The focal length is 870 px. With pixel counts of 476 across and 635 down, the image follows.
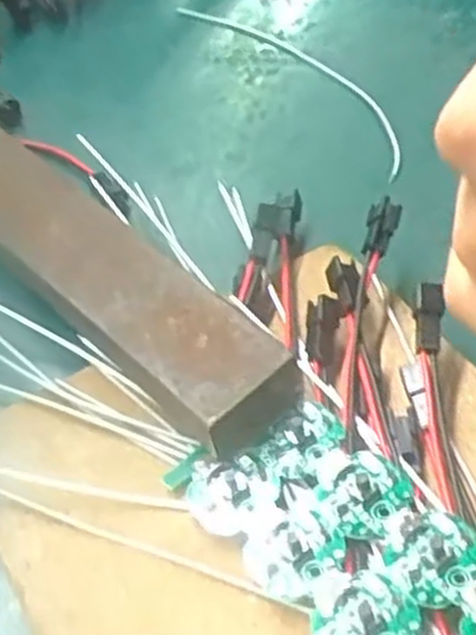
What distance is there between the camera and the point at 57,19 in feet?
1.210

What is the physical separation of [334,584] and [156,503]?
50mm

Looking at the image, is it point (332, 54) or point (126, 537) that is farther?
point (332, 54)

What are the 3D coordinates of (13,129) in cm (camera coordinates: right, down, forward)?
(-8.4, -7.0, 32.4)

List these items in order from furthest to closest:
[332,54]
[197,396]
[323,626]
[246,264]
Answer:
[332,54]
[246,264]
[197,396]
[323,626]

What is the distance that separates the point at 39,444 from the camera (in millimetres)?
230

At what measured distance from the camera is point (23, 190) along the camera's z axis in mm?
265

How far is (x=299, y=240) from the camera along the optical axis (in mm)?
278

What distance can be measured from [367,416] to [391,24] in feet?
0.649

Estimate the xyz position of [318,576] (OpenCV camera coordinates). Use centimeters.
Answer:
(1.8, 5.8, 19.5)

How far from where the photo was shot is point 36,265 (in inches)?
9.75

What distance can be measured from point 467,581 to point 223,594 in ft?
0.180

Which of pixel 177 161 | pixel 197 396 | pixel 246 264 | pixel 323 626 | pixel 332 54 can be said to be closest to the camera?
pixel 323 626

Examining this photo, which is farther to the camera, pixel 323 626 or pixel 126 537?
pixel 126 537

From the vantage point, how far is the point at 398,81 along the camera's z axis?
336 millimetres

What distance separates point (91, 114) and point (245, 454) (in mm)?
169

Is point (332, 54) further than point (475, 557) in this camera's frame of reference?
Yes

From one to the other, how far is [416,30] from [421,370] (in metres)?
0.182

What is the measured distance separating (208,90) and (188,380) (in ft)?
0.519

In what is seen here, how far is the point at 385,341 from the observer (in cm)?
24.9

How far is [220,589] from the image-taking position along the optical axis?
20.2 centimetres

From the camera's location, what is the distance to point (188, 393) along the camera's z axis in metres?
0.213

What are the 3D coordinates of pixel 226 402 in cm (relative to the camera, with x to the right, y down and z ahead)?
(-0.3, 2.1, 21.0)
